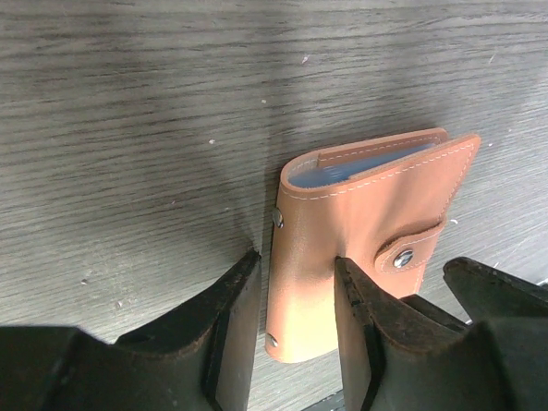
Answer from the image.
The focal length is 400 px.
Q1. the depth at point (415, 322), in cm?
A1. Estimated at 8.0cm.

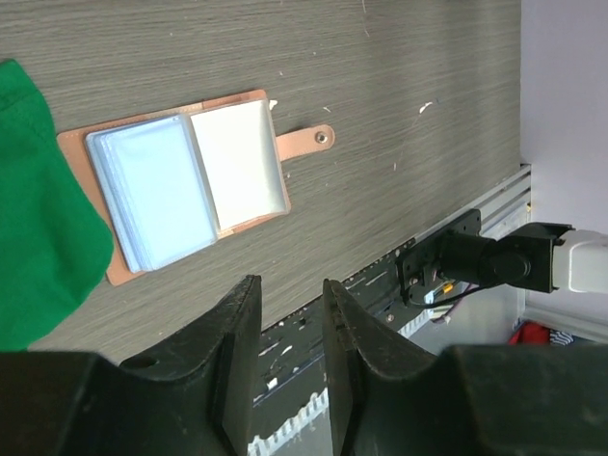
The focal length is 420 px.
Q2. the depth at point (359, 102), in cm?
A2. Estimated at 42.5cm.

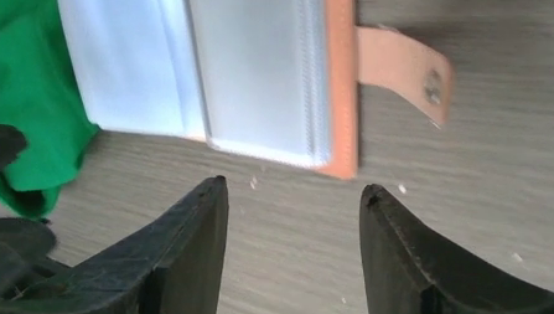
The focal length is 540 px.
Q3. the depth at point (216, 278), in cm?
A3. Estimated at 14.1cm.

